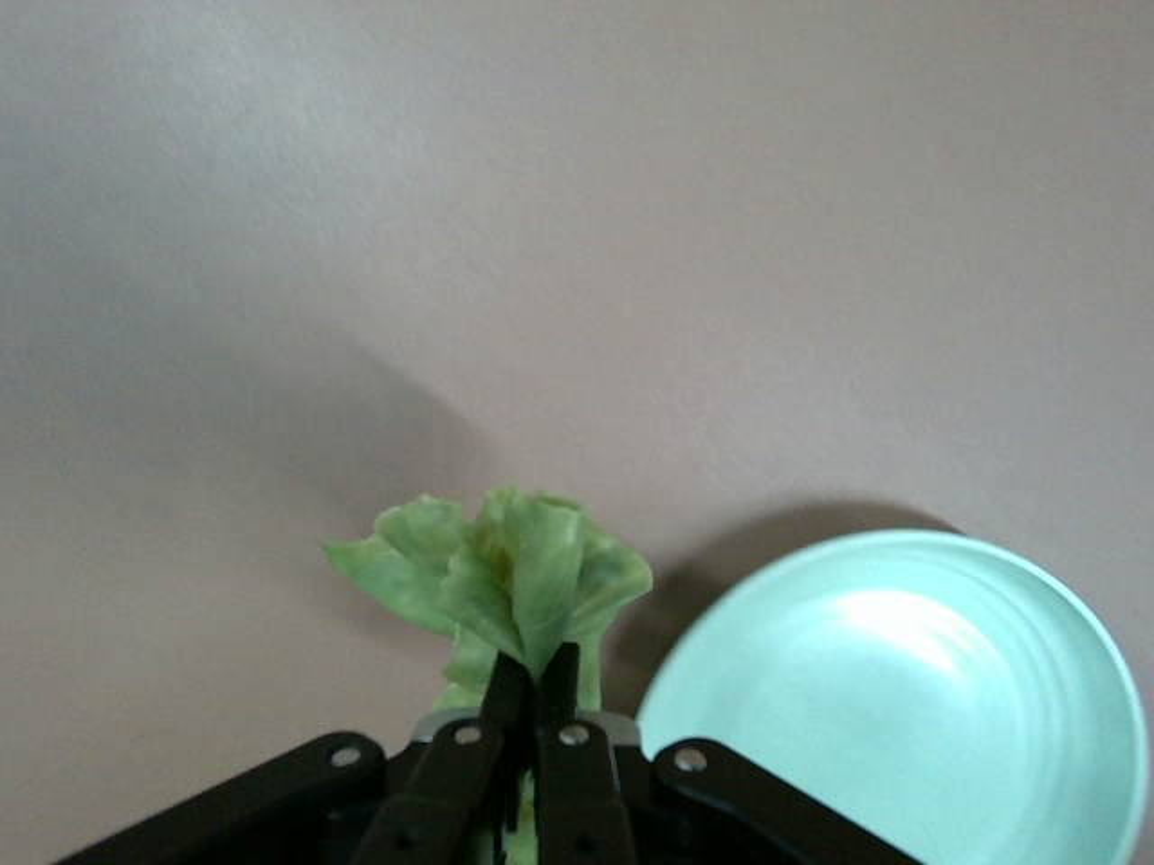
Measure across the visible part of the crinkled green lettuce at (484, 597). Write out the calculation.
Physical size ~ 6.0 cm
Edges: (371, 596), (631, 599)
Apparent size = sqrt((631 - 371)**2 + (599 - 596)**2) = 260 px
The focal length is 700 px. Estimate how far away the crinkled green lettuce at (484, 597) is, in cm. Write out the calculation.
Distance from the camera = focal length * physical size / apparent size = 700 * 6.0 / 260 = 16.2 cm
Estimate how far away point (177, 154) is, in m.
0.24
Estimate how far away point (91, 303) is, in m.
0.25
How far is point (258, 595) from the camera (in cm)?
26.4
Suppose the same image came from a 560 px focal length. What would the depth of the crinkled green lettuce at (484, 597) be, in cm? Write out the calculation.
Distance from the camera = focal length * physical size / apparent size = 560 * 6.0 / 260 = 12.9 cm
